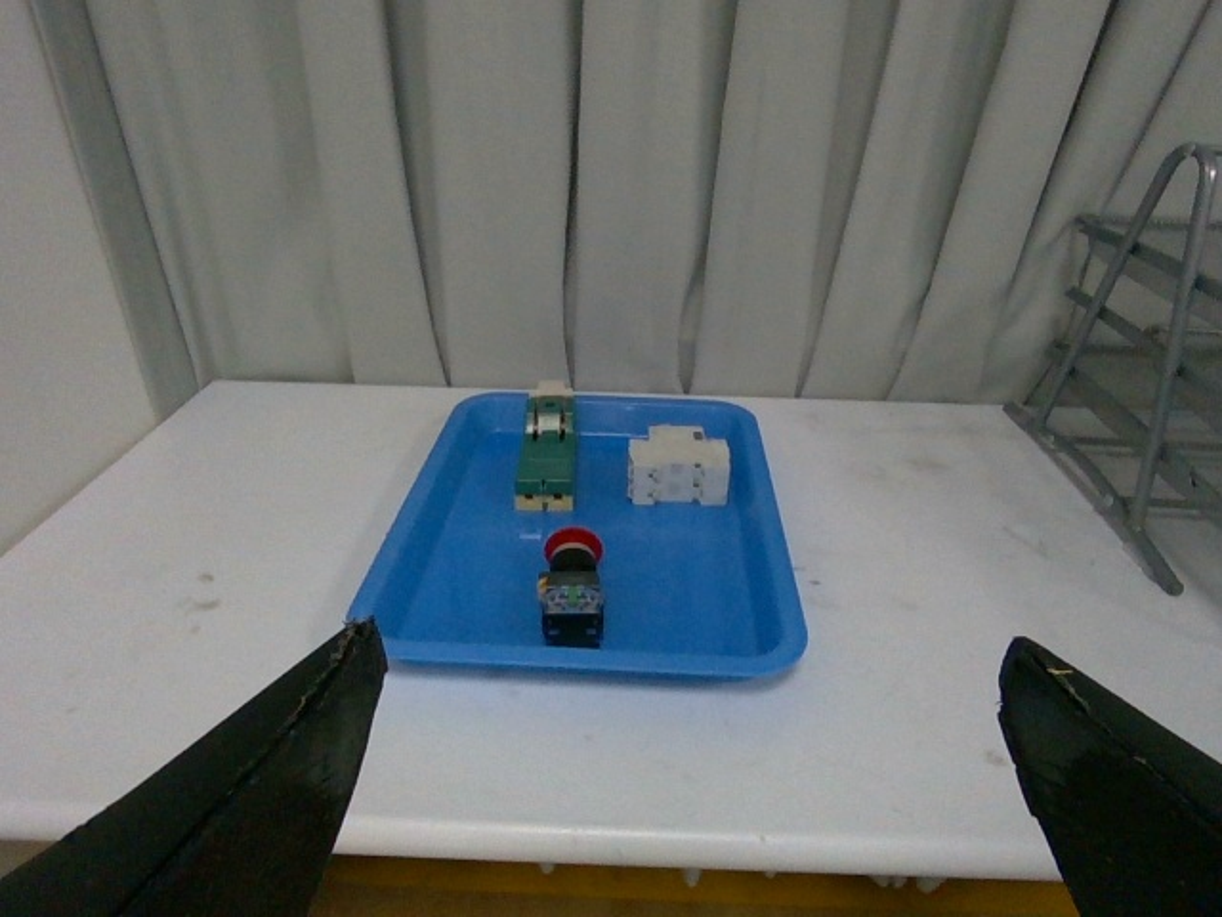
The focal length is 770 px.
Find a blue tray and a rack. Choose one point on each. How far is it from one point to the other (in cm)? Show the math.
Blue tray: pixel (697, 577), depth ≈ 52.4 cm
Rack: pixel (1142, 449), depth ≈ 55.5 cm
Gap in the image plane ≈ 34.3 cm
Depth gap = 55.5 - 52.4 = 3.1 cm
Straight-line distance = √(gap in the image plane² + depth gap²) = √(34.3² + 3.1²) = 34.4 cm
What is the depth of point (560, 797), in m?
0.376
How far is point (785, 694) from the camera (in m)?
0.436
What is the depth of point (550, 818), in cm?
36.7
